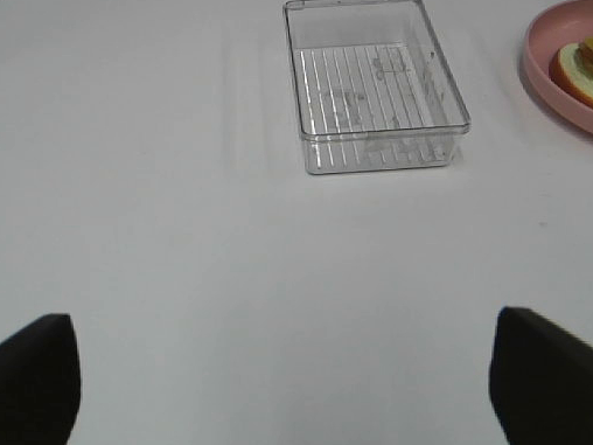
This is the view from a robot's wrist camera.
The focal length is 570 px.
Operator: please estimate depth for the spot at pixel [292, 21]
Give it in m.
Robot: approximately 0.561 meters
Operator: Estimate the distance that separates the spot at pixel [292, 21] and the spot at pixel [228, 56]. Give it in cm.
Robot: approximately 7.3 centimeters
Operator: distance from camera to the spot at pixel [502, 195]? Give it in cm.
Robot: approximately 46.7 centimeters
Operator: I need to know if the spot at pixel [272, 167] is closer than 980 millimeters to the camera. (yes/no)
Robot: yes
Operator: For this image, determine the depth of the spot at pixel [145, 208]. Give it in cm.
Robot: approximately 45.6 centimeters
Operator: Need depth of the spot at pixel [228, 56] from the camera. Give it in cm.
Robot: approximately 57.7 centimeters
